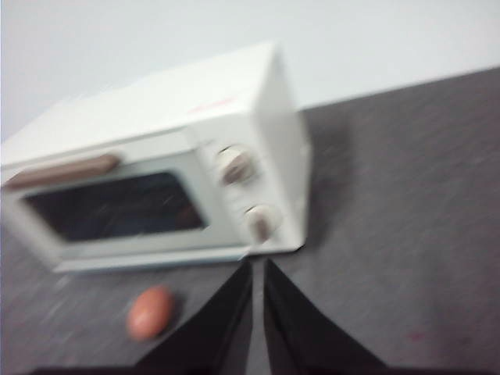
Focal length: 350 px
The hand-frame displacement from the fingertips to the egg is 0.113 m left, 0.191 m down and 0.197 m forward.
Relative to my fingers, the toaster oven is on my left.
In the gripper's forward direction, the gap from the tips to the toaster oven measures 0.227 m.
